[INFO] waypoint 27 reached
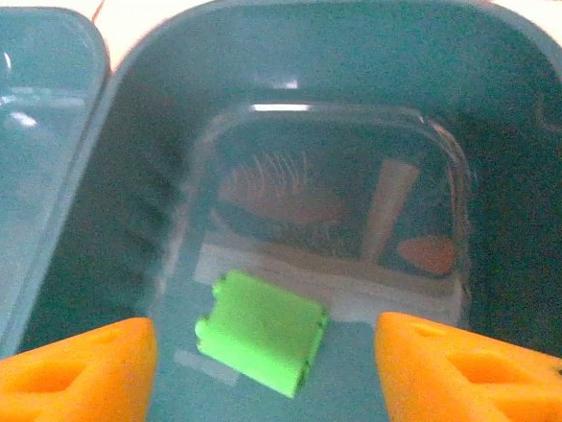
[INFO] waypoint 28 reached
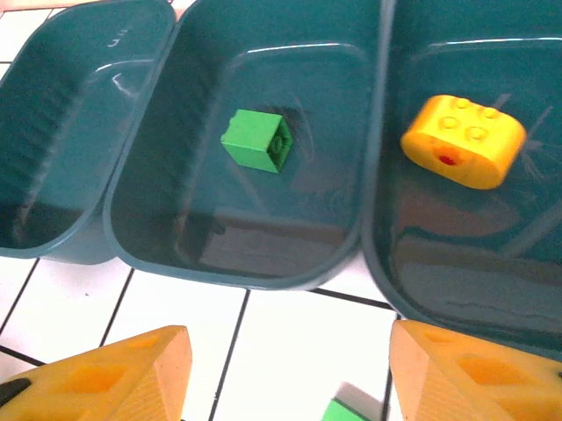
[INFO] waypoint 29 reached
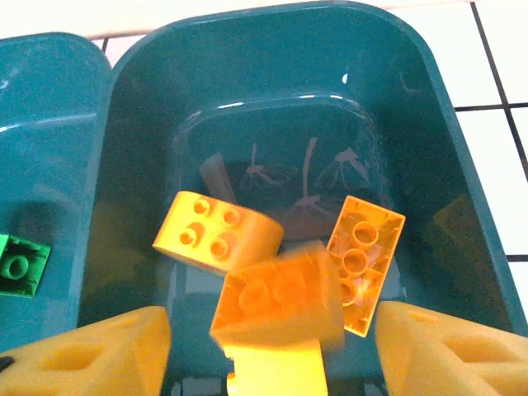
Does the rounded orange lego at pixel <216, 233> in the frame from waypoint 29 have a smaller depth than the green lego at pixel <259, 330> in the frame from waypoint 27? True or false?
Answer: False.
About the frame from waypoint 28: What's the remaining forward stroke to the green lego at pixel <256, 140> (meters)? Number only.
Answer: 0.175
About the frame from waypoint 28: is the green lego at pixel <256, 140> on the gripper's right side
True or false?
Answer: False.
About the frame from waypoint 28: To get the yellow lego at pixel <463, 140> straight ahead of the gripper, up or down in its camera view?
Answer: up
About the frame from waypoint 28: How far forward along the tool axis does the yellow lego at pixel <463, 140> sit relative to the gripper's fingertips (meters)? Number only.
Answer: 0.128
